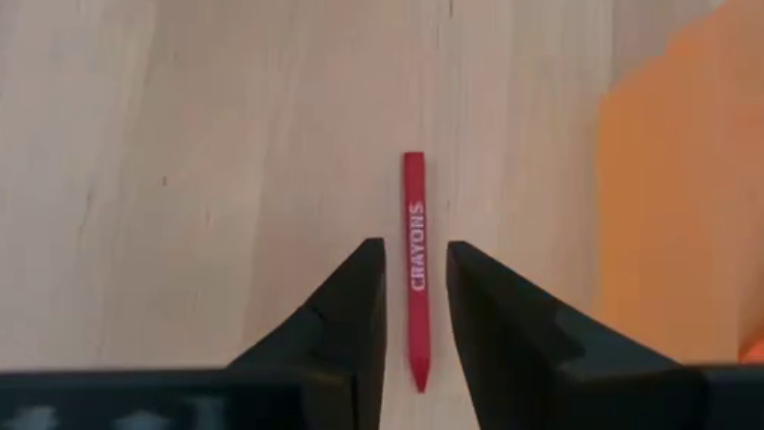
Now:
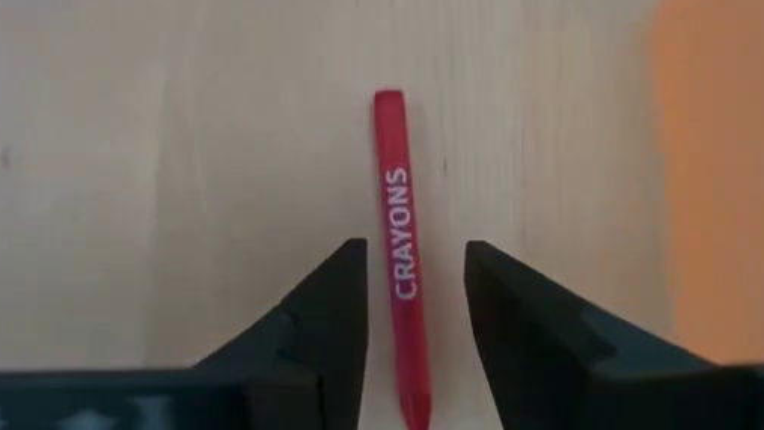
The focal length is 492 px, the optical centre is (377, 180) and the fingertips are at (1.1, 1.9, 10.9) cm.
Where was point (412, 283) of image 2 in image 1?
[422, 280]
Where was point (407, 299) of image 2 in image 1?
[418, 290]
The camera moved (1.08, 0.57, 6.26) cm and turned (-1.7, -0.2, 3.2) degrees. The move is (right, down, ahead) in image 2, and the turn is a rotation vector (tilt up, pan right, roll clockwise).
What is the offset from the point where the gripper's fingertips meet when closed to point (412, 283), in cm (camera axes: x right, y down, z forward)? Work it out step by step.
Match in image 1: (422, 280)
Lens distortion: small
With the camera's turn undone = (422, 280) rotated by (1.7, 0.2, -3.2) degrees = (429, 262)
Parallax in y = 262 - 283 = -21 px
Pixels from centre = 262 - 180 = 82 px
Depth = (focal length * move down - pixels from centre * move ahead) / parallax = (492 * 0.57 - 82 * 6.26) / (-21) = (280.44 - 513.32) / (-21) = -232.88 / (-21) = 11.1 cm
Right of the camera = (x - centre x) * depth / focal length = (412 - 377) * 11.1 / 492 = 0.8 cm
Down from the camera = (y - centre y) * depth / focal length = (283 - 180) * 11.1 / 492 = 2.3 cm
Offset = (right, down, depth) - fingertips = (0.8, 2.3, 11.1) - (1.1, 1.9, 10.9) = (-0.3, 0.4, 0.2) cm
Is that point where the fingertips would close? yes
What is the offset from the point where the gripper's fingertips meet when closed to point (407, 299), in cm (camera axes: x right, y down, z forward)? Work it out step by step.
Match in image 1: (418, 290)
Lens distortion: small
With the camera's turn undone = (418, 290) rotated by (1.7, 0.2, -3.2) degrees = (425, 272)
Parallax in y = 272 - 299 = -27 px
Pixels from centre = 272 - 180 = 92 px
Depth = (focal length * move down - pixels from centre * move ahead) / parallax = (492 * 0.57 - 92 * 6.26) / (-27) = (280.44 - 575.92) / (-27) = -295.48 / (-27) = 10.9 cm
Right of the camera = (x - centre x) * depth / focal length = (407 - 377) * 10.9 / 492 = 0.7 cm
Down from the camera = (y - centre y) * depth / focal length = (299 - 180) * 10.9 / 492 = 2.6 cm
Offset = (right, down, depth) - fingertips = (0.7, 2.6, 10.9) - (1.1, 1.9, 10.9) = (-0.4, 0.7, 0.0) cm
Is that point where the fingertips would close? yes
